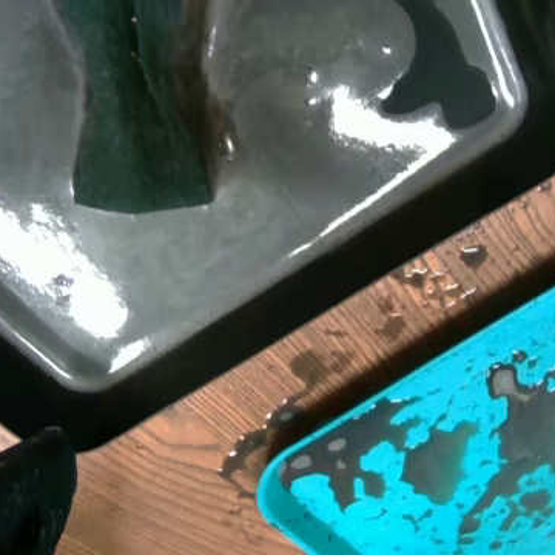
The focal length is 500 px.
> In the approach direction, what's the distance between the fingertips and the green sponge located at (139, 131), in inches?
4.1 inches.
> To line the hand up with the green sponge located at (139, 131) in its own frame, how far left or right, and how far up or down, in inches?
Left by 2.4 inches, then up by 1.7 inches.
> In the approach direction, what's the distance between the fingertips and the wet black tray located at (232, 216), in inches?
5.5 inches.
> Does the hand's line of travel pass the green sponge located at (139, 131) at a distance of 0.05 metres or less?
No.
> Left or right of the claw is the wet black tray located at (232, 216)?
Left.
